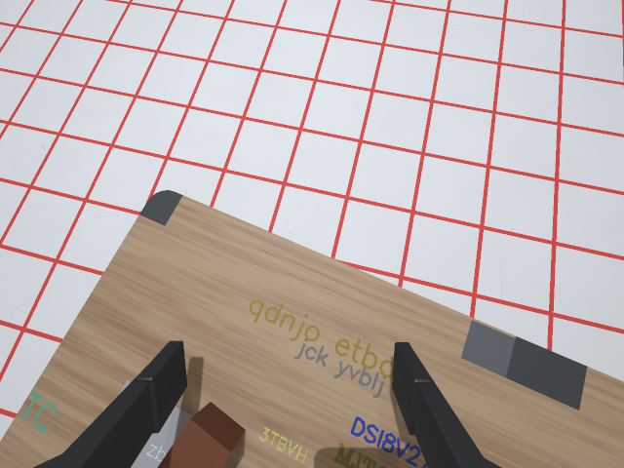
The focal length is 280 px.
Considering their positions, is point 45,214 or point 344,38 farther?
point 344,38

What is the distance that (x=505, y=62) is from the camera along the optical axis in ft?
0.575

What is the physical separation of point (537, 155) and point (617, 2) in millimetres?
134

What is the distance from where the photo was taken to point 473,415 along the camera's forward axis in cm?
12.7

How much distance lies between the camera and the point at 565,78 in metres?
0.171

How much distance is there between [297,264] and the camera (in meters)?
0.147

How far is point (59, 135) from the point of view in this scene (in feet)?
0.572

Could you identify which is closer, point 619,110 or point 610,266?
point 610,266

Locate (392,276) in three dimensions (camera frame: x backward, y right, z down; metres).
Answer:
(-0.145, 0.042, 0.022)

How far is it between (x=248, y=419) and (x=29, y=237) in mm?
158

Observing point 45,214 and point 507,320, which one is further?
point 45,214

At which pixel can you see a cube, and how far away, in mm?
(204, 441), 110 mm

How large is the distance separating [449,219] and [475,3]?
15.7cm

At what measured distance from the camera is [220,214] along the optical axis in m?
0.156

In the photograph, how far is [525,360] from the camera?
132 millimetres

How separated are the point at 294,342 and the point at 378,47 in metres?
0.189

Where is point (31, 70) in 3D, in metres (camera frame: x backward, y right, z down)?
(-0.188, -0.190, -0.111)

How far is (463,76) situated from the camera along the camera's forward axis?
0.174m
